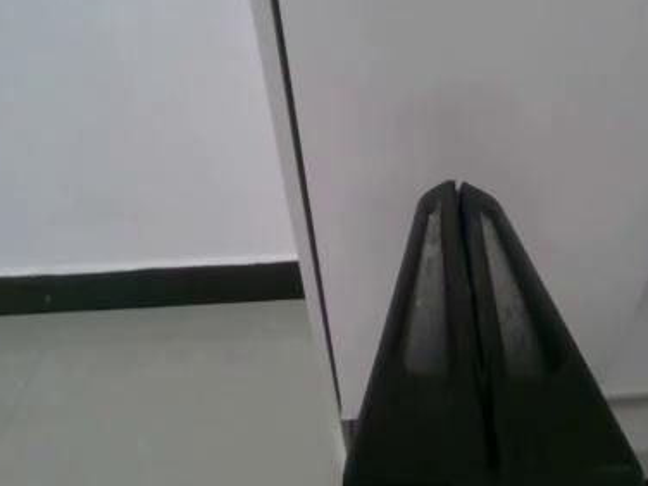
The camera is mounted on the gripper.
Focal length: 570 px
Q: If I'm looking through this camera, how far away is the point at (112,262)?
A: 0.773 metres
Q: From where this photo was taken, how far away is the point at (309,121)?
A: 0.284 metres
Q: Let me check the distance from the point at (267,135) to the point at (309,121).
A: 0.351 metres
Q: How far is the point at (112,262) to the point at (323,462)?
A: 0.369 metres
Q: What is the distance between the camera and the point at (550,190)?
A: 0.320 metres
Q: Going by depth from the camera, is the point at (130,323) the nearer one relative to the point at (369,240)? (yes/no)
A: no
